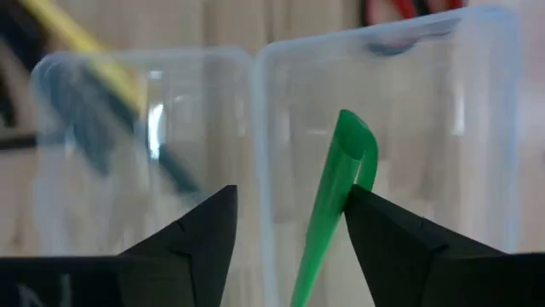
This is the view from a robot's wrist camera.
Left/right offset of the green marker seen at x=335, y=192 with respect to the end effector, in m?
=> My estimate is 0.014 m right.
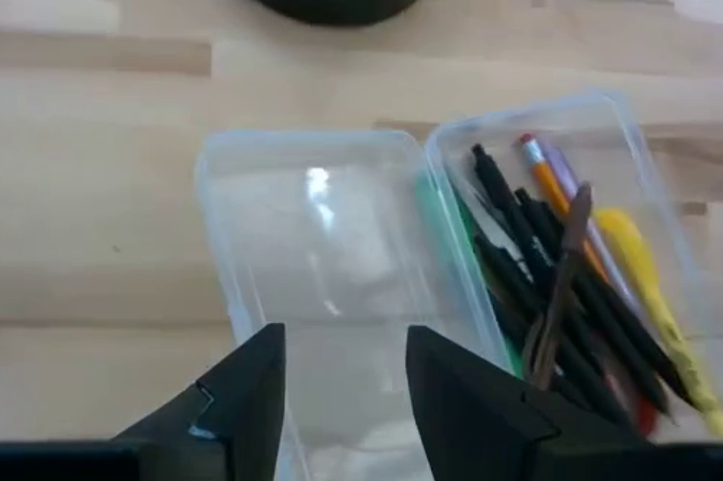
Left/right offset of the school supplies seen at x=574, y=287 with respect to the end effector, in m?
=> My estimate is 0.143 m right.
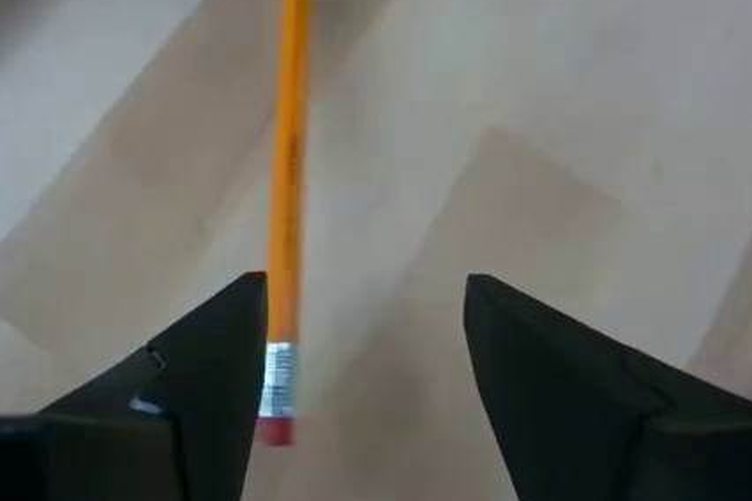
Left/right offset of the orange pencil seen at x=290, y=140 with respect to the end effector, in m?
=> My estimate is 0.017 m left.
